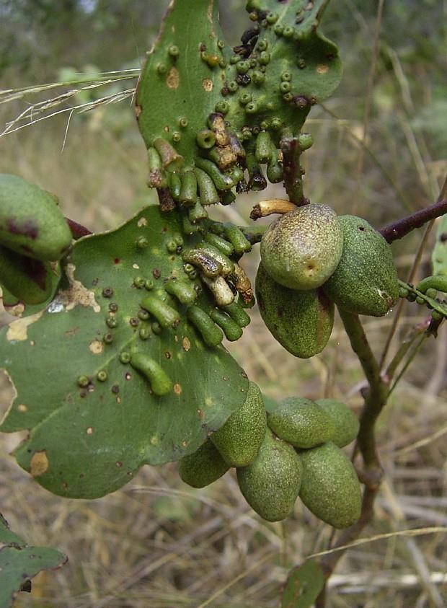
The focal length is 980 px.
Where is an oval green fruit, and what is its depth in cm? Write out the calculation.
Position in the image: (363, 271)
Edge pixels: (358, 217), (368, 314)
Apparent span = √((368 − 358)² + (314 − 217)²) = 98 px
Real span ≈ 1.8 cm
Distance = focal length × real span ÷ apparent span = 980 × 1.8 ÷ 98 = 18.0 cm
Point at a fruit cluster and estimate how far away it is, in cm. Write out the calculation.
Position in the image: (284, 457)
Edge pixels: (184, 457), (355, 470)
Apparent span = √((355 − 184)² + (470 − 457)²) = 171 px
Real span ≈ 3.7 cm
Distance = focal length × real span ÷ apparent span = 980 × 3.7 ÷ 171 = 21.2 cm
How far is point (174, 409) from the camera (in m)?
0.184
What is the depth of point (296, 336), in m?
0.190
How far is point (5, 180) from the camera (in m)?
0.164
